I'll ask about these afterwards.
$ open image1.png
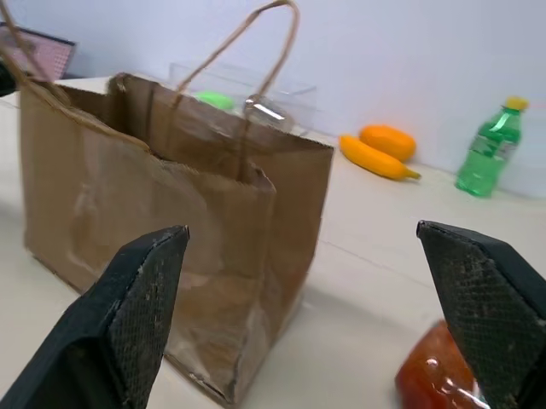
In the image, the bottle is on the right.
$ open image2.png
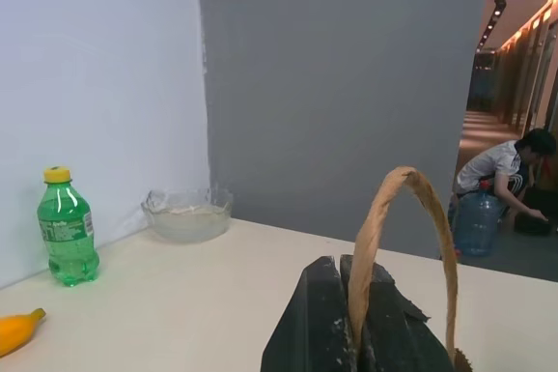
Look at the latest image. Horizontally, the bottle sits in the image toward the left.
